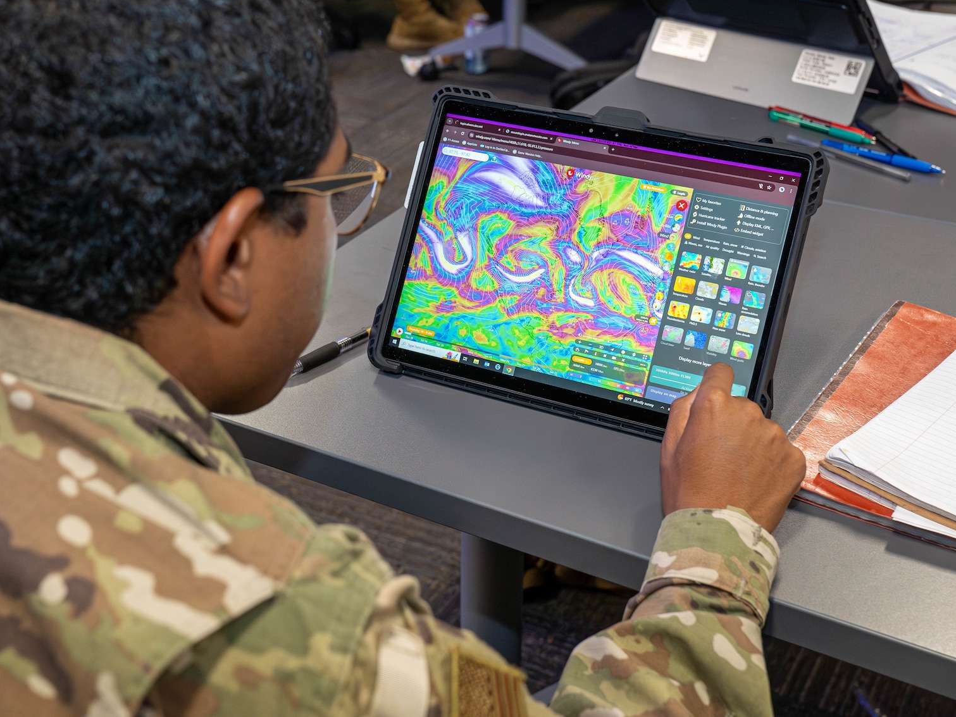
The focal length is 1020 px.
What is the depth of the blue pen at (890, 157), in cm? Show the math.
Edge pixels: (822, 143), (944, 171)
Real span across the view: about 15.2 cm
Span in the image = sqrt((944 - 822)^2 + (171 - 143)^2) = 125 px
Depth = focal length * real span / span in the image = 1020 * 15.2 / 125 = 124.0 cm
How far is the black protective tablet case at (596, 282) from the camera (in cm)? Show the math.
Edge pixels: (405, 198), (793, 291)
Real span across the view: about 33.8 cm
Span in the image = sqrt((793 - 405)^2 + (291 - 198)^2) = 399 px
Depth = focal length * real span / span in the image = 1020 * 33.8 / 399 = 86.4 cm
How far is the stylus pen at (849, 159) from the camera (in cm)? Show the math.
Edge pixels: (787, 136), (911, 178)
Real span across the view: about 16.1 cm
Span in the image = sqrt((911 - 787)^2 + (178 - 136)^2) = 131 px
Depth = focal length * real span / span in the image = 1020 * 16.1 / 131 = 125.4 cm
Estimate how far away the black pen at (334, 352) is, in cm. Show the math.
Edge pixels: (293, 369), (369, 333)
Real span across the view: about 7.6 cm
Span in the image = sqrt((369 - 293)^2 + (369 - 333)^2) = 84 px
Depth = focal length * real span / span in the image = 1020 * 7.6 / 84 = 92.3 cm
